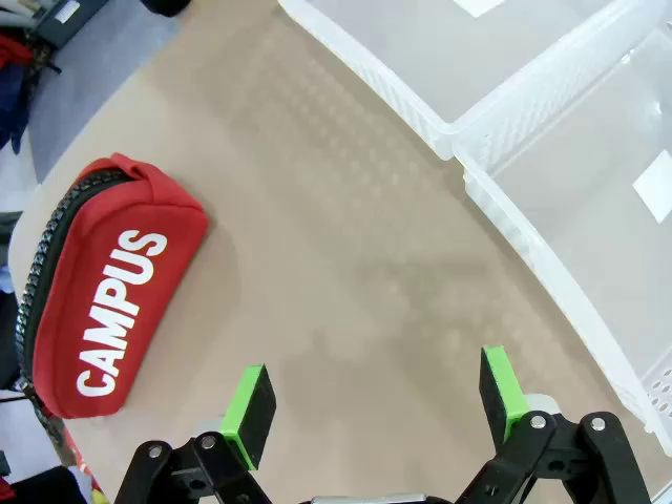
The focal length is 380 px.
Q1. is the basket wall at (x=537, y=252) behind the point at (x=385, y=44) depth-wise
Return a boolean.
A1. false

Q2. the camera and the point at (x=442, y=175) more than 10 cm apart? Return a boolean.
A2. true

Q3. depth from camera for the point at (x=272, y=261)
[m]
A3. Looks like 0.267 m.

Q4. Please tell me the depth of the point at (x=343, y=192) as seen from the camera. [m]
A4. Estimated at 0.260 m.

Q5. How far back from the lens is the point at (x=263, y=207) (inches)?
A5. I'd say 10.8 in.

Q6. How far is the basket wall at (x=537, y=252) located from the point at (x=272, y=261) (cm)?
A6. 17.6 cm

